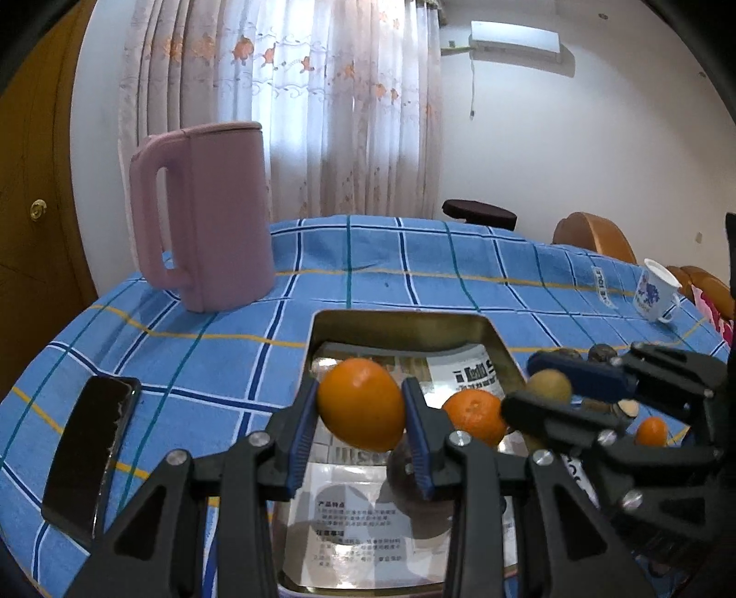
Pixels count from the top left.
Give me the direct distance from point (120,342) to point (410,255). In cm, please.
39.5 cm
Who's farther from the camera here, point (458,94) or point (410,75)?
point (458,94)
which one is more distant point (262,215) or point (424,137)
point (424,137)
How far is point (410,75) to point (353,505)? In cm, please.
230.3 cm
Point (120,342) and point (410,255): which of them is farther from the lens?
point (410,255)
